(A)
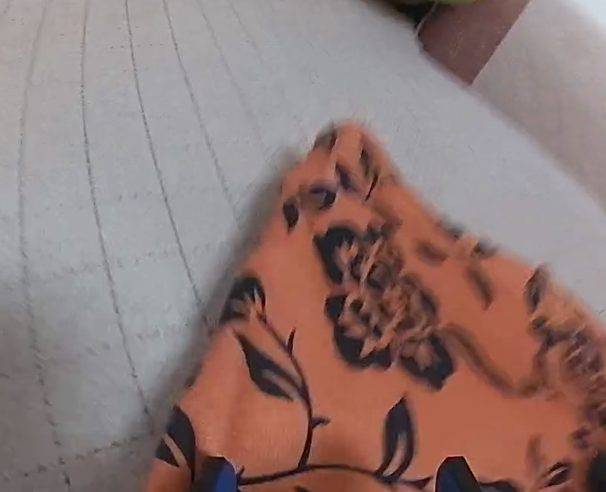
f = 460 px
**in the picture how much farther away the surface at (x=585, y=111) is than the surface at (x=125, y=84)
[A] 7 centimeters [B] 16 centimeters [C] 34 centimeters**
[C] 34 centimeters

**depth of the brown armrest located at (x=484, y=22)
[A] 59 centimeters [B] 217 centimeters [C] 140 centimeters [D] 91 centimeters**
[A] 59 centimeters

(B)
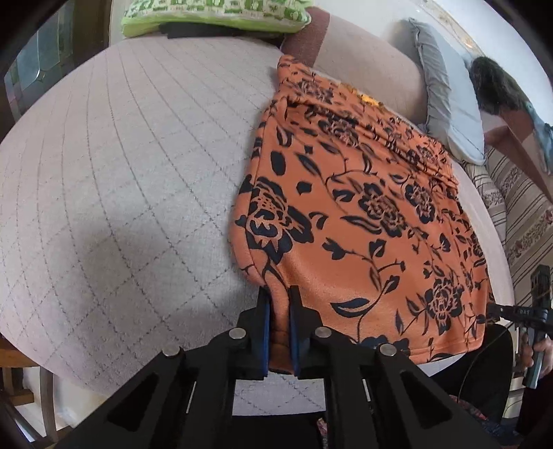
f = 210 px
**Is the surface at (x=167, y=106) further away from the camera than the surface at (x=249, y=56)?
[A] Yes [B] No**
[B] No

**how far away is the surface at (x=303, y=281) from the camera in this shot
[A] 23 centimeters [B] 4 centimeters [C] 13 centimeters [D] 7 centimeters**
[C] 13 centimeters

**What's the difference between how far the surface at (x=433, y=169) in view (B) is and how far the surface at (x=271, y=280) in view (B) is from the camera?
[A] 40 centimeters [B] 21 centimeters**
[B] 21 centimeters

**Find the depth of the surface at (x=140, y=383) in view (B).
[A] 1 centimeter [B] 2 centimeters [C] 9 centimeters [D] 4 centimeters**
[D] 4 centimeters

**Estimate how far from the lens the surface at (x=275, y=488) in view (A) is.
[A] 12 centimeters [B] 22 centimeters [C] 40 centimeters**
[A] 12 centimeters

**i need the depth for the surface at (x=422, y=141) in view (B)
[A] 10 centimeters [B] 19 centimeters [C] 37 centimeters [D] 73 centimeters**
[C] 37 centimeters

